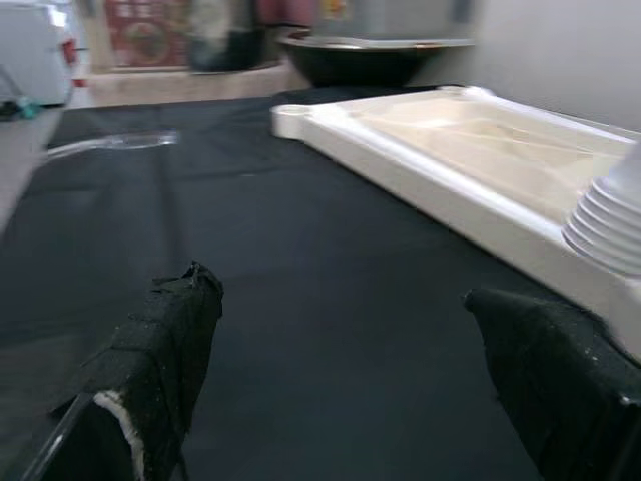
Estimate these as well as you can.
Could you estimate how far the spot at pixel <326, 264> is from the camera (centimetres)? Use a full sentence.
Looking through the camera, the spot at pixel <326, 264> is about 31.7 cm away.
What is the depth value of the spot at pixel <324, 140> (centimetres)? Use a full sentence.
Along the camera's viewing axis, the spot at pixel <324, 140> is 53.2 cm out.
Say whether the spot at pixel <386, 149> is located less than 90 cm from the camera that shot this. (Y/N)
Y
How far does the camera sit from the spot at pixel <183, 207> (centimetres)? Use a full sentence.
The camera sees the spot at pixel <183, 207> at a depth of 38.8 cm.
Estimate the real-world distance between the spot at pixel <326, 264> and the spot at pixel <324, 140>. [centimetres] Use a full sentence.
Going straight from the spot at pixel <326, 264> to the spot at pixel <324, 140> covers 26.0 cm.
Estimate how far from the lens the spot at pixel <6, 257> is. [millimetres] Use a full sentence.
The spot at pixel <6, 257> sits 311 mm from the camera.
